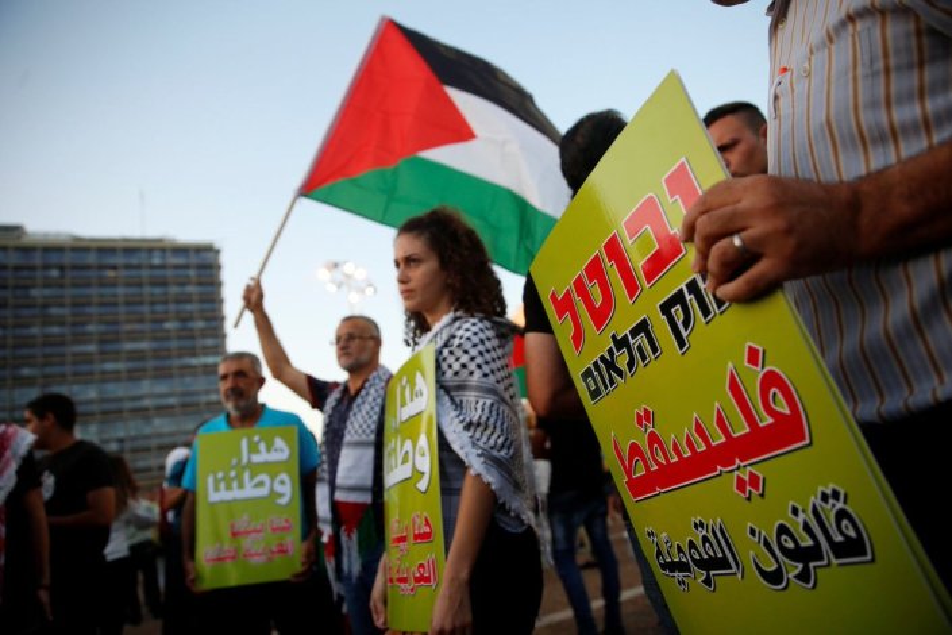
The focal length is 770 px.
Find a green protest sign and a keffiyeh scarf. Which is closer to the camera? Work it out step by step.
Green protest sign: at (247, 507), depth ≈ 303.5 cm
Keffiyeh scarf: at (482, 407), depth ≈ 193.3 cm
Depths: 193.3 < 303.5
Closer: keffiyeh scarf
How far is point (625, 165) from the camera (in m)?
1.34
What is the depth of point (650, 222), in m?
1.32
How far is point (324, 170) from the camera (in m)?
3.35
